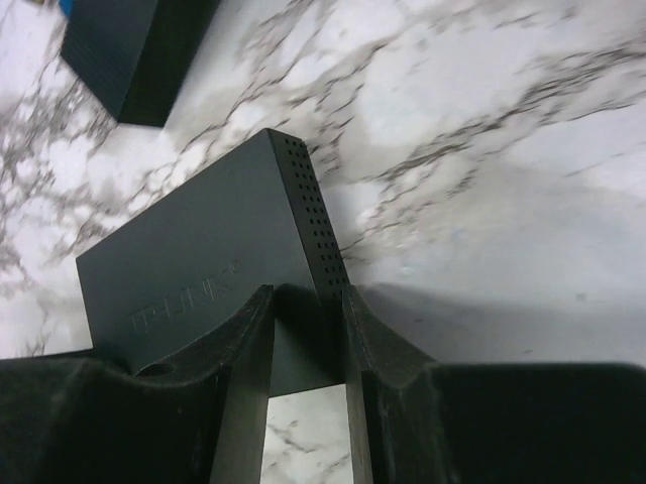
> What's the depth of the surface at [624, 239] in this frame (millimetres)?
About 113 mm.
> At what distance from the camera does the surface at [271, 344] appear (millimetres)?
About 124 mm.
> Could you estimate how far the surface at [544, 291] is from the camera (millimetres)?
About 124 mm.
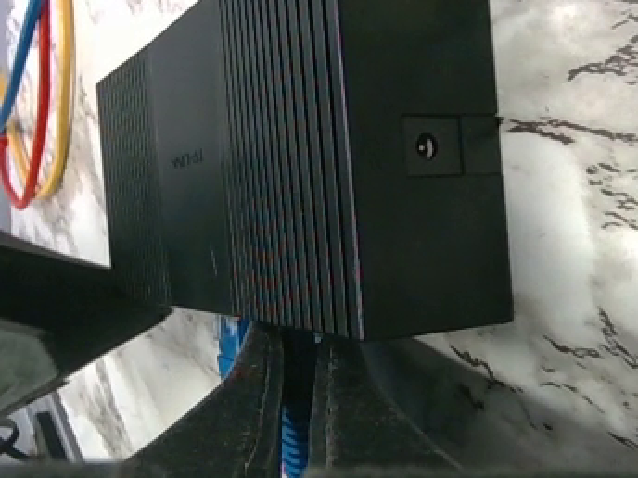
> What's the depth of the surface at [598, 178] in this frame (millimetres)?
About 98 mm.
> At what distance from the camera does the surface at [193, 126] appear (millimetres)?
About 155 mm.
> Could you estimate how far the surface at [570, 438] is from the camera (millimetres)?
About 106 mm.
